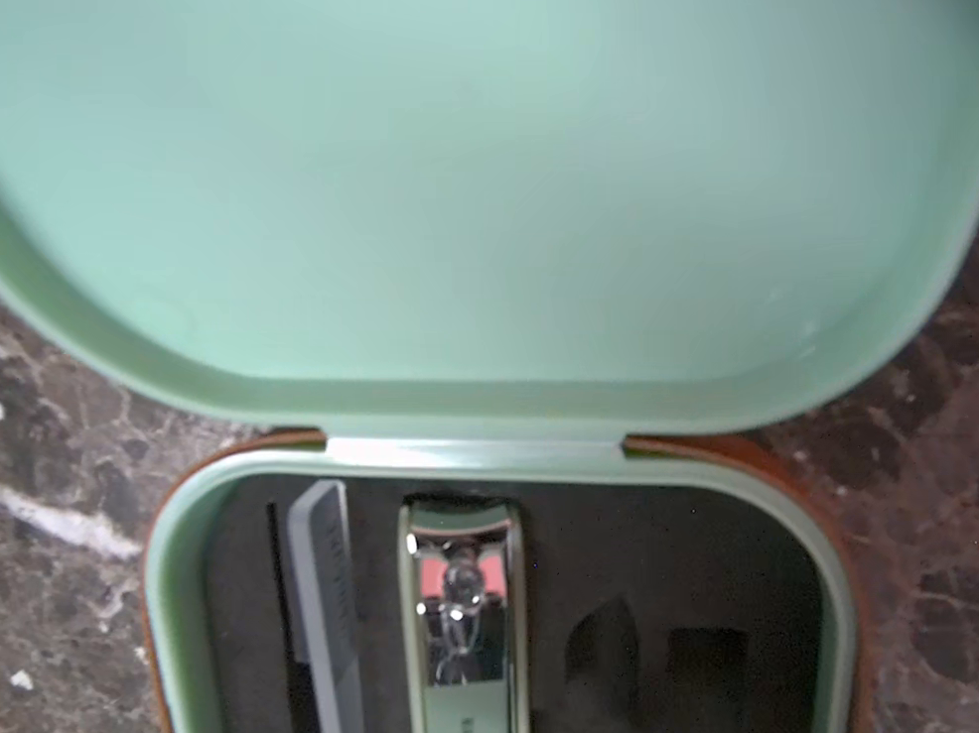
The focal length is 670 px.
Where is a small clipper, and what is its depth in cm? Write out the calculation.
Location: (463, 550)
Edges: (413, 720), (527, 717)
Apparent size = √((527 − 413)² + (720 − 717)²) = 114 px
Real size ≈ 1.8 cm
Depth = focal length × real size / apparent size = 670 × 1.8 / 114 = 10.6 cm
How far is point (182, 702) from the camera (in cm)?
10.9
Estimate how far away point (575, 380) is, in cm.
8.6
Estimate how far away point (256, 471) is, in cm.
9.7
